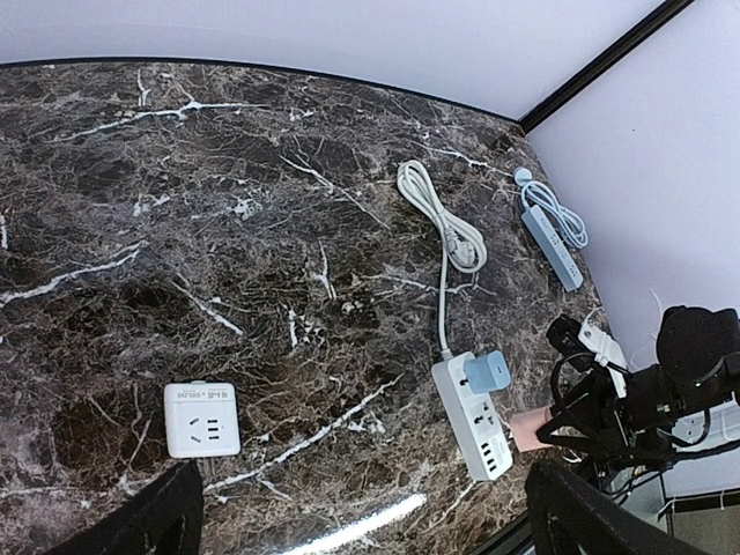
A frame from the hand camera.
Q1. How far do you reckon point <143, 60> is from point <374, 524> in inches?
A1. ~24.7 inches

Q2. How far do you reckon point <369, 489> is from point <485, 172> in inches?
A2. ~22.2 inches

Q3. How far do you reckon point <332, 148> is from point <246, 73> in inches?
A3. ~6.7 inches

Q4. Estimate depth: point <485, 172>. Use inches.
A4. ~27.0 inches

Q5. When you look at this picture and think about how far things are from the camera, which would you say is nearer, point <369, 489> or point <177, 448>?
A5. point <177, 448>

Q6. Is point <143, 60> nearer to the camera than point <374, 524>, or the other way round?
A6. point <374, 524>

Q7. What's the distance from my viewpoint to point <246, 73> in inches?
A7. ~19.7 inches

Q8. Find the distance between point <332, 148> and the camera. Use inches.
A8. ~20.5 inches

